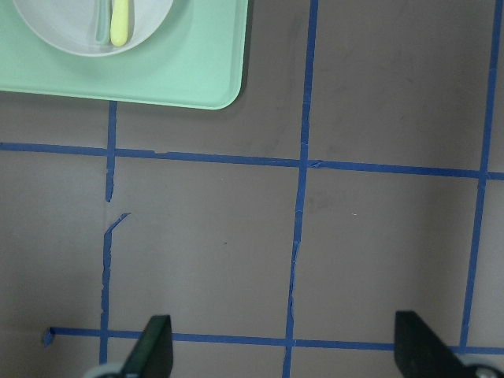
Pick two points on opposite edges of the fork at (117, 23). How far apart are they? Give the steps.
True size: about 2.4 cm
Edges: (110, 23), (130, 23)
Apparent size = 130 - 110 = 20 px
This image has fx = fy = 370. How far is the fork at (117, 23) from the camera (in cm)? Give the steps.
Distance from the camera = focal length * true size / apparent size = 370 * 2.4 / 20 = 44.4 cm
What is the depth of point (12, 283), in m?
0.47
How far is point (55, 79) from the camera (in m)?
0.45
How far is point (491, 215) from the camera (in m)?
0.48
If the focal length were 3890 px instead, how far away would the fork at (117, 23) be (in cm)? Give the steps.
Distance from the camera = focal length * true size / apparent size = 3890 * 2.4 / 20 = 466.8 cm
